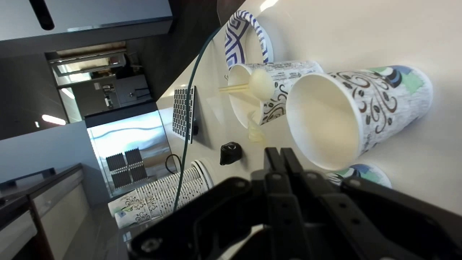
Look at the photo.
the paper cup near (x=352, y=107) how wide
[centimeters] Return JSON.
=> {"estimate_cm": 7.1}
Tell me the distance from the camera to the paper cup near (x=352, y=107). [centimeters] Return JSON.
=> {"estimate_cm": 19.3}
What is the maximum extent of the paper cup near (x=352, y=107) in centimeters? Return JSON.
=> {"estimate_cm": 13.0}
